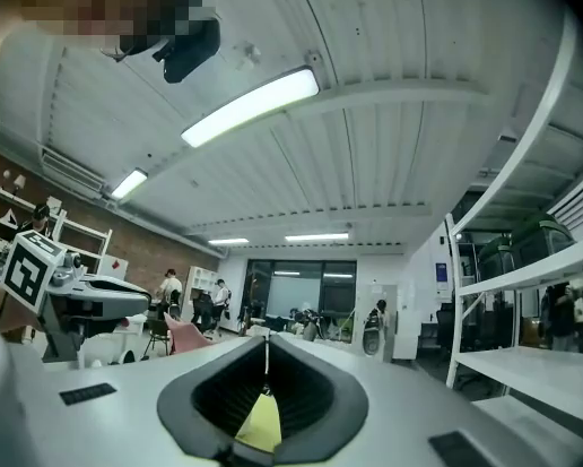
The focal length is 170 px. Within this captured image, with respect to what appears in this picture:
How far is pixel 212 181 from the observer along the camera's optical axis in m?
2.523

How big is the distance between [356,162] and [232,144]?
1482mm

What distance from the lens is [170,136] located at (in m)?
1.646

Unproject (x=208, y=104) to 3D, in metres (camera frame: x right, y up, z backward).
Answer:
(-0.749, 1.275, -1.354)

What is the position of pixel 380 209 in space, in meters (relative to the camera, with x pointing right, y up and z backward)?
(1.487, 0.414, -2.783)

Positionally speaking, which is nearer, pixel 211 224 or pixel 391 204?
pixel 391 204

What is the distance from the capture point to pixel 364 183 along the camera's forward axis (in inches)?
92.18

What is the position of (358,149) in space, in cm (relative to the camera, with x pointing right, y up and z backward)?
(76.3, 94.0, -183.0)

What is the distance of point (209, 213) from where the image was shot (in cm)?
356.3

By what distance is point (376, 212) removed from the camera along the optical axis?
9.170 feet

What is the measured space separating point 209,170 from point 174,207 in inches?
72.06

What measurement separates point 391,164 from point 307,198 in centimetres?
132.6

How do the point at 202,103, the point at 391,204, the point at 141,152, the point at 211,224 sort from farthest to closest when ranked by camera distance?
the point at 211,224, the point at 391,204, the point at 141,152, the point at 202,103

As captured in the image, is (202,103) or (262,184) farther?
(262,184)

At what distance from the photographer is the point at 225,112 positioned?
43.86 inches

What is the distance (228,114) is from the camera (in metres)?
1.135

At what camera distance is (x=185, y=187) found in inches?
104.45

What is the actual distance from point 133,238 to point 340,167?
4.677m

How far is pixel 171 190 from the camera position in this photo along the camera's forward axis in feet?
8.915

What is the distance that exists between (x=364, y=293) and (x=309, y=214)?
229.6cm

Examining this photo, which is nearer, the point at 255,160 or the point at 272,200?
the point at 255,160

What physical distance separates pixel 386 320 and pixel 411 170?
3094 mm

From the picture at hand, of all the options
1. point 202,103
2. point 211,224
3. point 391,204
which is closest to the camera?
point 202,103
